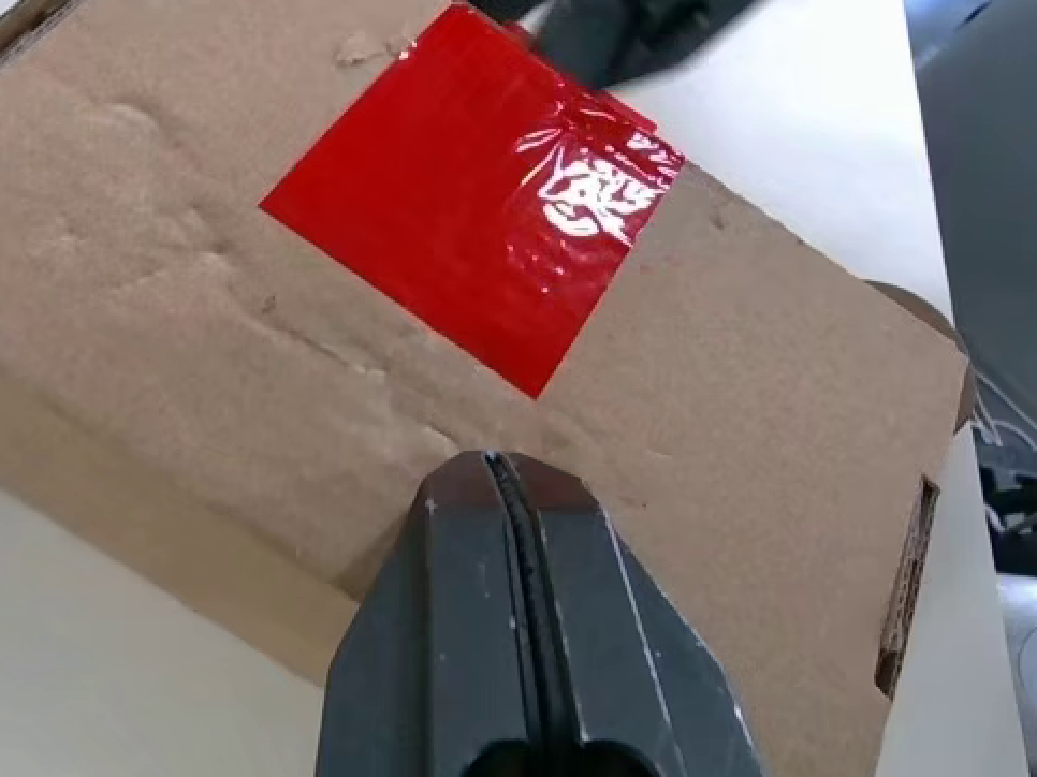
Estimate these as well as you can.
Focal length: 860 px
1. How much distance separates the camera from the red tape?
a: 3 in b: 5 in c: 2 in
b: 5 in
2. how wide is the red tape, more than 4 in?
a: Yes b: No
b: No
